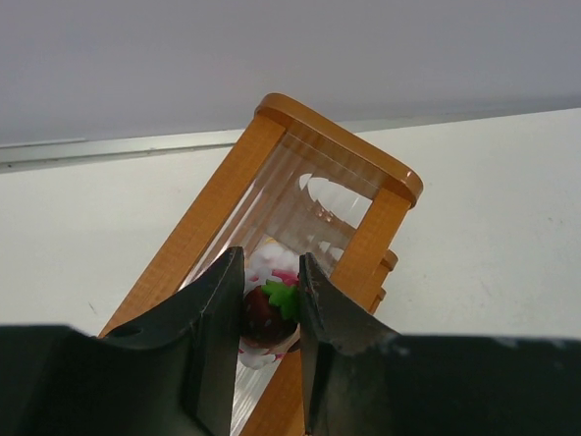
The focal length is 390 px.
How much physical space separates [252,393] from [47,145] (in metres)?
0.49

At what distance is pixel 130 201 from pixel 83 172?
76mm

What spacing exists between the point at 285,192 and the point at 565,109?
0.61m

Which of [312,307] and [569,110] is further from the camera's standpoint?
[569,110]

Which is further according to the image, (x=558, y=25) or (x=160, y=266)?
(x=558, y=25)

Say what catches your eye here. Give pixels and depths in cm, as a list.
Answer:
- strawberry toy (266,314): 13.4 cm

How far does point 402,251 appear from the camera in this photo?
52.4 cm

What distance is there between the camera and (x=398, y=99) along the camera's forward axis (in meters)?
0.55

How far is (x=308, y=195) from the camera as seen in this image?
0.24 metres

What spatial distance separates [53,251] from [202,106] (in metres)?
0.26

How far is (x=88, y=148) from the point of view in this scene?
0.53 metres

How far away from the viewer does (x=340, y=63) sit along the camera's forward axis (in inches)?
17.87

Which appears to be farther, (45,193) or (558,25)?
(45,193)

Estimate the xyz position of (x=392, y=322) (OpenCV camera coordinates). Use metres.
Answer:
(0.131, 0.134, 0.498)

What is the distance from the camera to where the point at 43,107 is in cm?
45.2

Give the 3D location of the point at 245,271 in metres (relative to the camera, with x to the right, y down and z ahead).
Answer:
(-0.017, 0.020, 0.148)

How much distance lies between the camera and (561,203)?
0.57 m

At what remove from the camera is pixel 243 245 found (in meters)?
0.22
